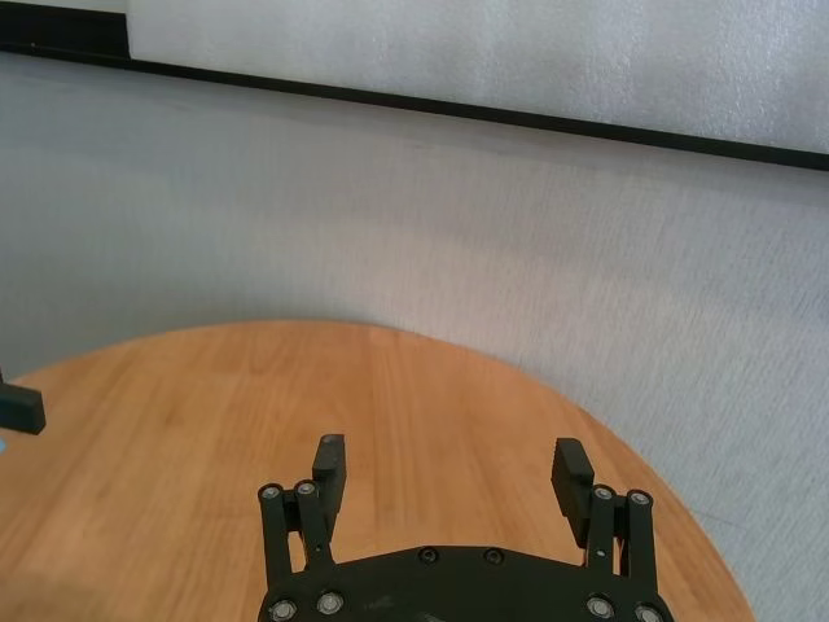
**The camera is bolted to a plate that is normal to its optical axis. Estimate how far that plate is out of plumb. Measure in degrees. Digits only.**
27

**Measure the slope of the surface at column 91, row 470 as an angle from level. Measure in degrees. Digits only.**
0

